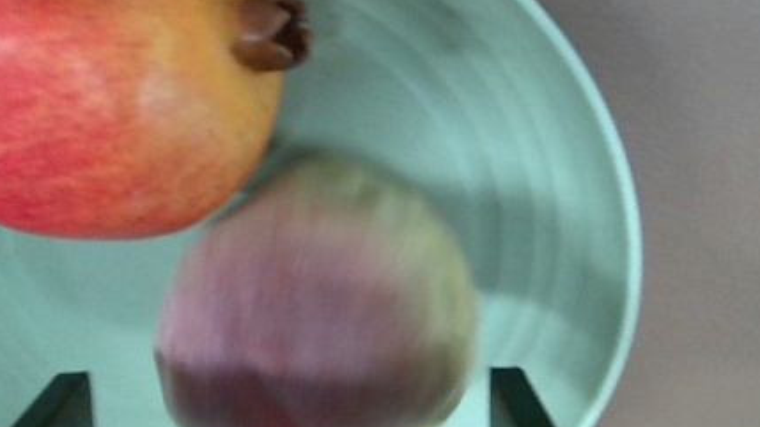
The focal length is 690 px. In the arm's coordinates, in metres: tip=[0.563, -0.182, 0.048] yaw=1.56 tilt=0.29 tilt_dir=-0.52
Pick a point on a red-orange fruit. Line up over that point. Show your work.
Red-orange fruit: at (87, 62)
Going straight down, the gripper lands at: (292, 387)
Gap right in the image: about -0.033 m
Gap up in the image: about 0.083 m
Image right, in the arm's axes = (cos(yaw), sin(yaw)) = (cos(1.56), sin(1.56)) = (0.011, 1.000)
Image up, in the arm's axes = (-sin(yaw), cos(yaw)) = (-1.000, 0.011)
Move = gap right * image right + gap up * image up = -0.033 * (0.011, 1.000) + 0.083 * (-1.000, 0.011) = (-0.083, -0.032) m
Goal = tip + move = (0.563, -0.182) + (-0.083, -0.032) = (0.480, -0.214) m
Distance to move = sqrt((-0.083)^2 + (-0.032)^2) = 0.089 m
Lined up before moving (within 0.02 m)? 0.089 >= 0.02, so no
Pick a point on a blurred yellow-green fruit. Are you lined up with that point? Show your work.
Blurred yellow-green fruit: at (316, 321)
Going straight down, the gripper lands at: (292, 387)
Gap right in the image: about 0.009 m
Gap up in the image: about 0.028 m
Image right, in the arm's axes = (cos(yaw), sin(yaw)) = (cos(1.56), sin(1.56)) = (0.011, 1.000)
Image up, in the arm's axes = (-sin(yaw), cos(yaw)) = (-1.000, 0.011)
Move = gap right * image right + gap up * image up = 0.009 * (0.011, 1.000) + 0.028 * (-1.000, 0.011) = (-0.028, 0.009) m
Goal = tip + move = (0.563, -0.182) + (-0.028, 0.009) = (0.535, -0.173) m
Distance to move = sqrt((-0.028)^2 + 0.009^2) = 0.029 m
Lined up (within 0.02 m)? 0.029 >= 0.02, so no
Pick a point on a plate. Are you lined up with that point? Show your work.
Plate: at (511, 116)
Going straight down, the gripper lands at: (292, 387)
Gap right in the image: about 0.050 m
Gap up in the image: about 0.058 m
Image right, in the arm's axes = (cos(yaw), sin(yaw)) = (cos(1.56), sin(1.56)) = (0.011, 1.000)
Image up, in the arm's axes = (-sin(yaw), cos(yaw)) = (-1.000, 0.011)
Move = gap right * image right + gap up * image up = 0.050 * (0.011, 1.000) + 0.058 * (-1.000, 0.011) = (-0.057, 0.051) m
Goal = tip + move = (0.563, -0.182) + (-0.057, 0.051) = (0.506, -0.131) m
Distance to move = sqrt((-0.057)^2 + 0.051^2) = 0.076 m
Lined up (within 0.02 m)? 0.076 >= 0.02, so no
